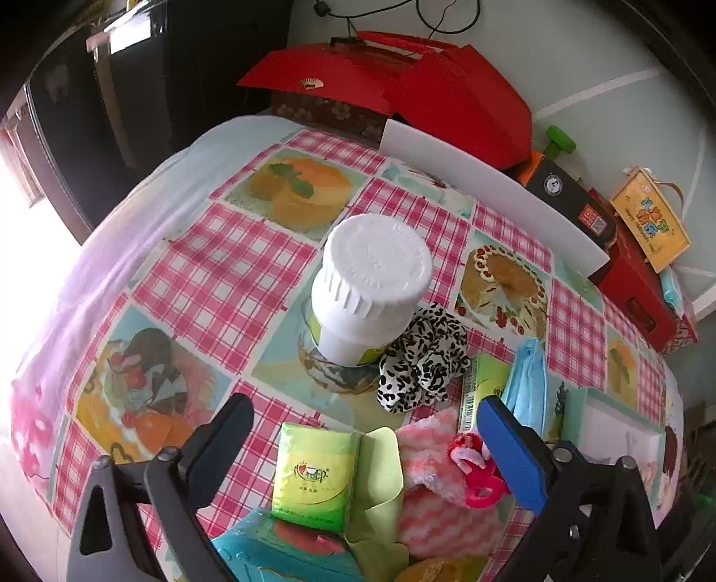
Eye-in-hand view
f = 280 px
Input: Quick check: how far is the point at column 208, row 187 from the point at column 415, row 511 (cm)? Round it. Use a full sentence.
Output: The distance from the point at column 208, row 187 to the point at column 415, row 511 is 34cm.
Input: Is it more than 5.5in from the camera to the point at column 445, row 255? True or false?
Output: true
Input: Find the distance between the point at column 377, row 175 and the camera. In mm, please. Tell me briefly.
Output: The point at column 377, row 175 sits 289mm from the camera.
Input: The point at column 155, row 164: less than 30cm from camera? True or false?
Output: false
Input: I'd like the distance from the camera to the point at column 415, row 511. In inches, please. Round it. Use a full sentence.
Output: From the viewpoint of this photo, the point at column 415, row 511 is 5in away.
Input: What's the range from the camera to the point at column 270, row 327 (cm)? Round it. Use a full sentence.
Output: The z-distance from the camera to the point at column 270, row 327 is 20cm.
